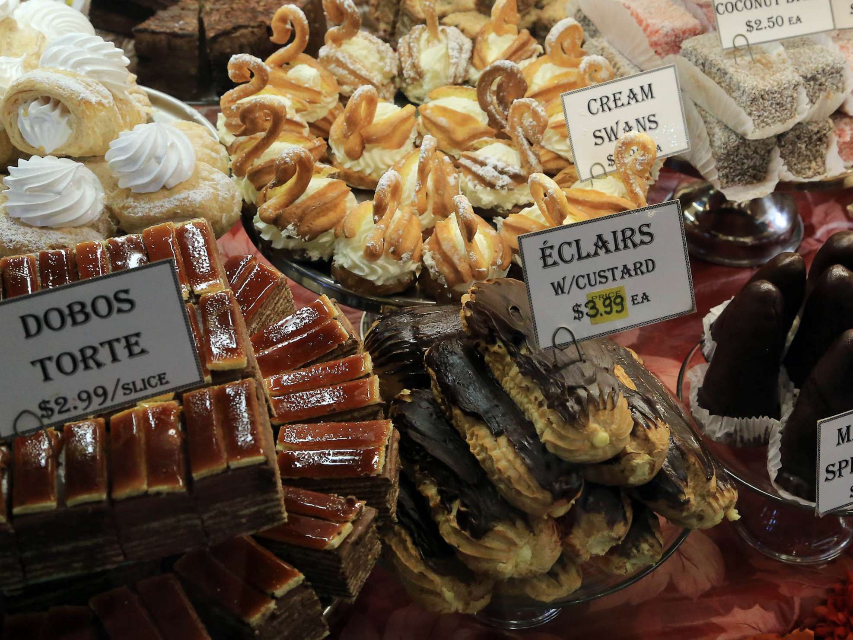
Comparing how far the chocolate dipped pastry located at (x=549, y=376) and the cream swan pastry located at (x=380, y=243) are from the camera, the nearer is the chocolate dipped pastry.
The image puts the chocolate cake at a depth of 129.1 cm.
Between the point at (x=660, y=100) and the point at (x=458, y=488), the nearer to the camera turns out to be the point at (x=458, y=488).
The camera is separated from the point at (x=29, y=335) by 65.3 cm.
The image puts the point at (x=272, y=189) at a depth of 98.3 cm.
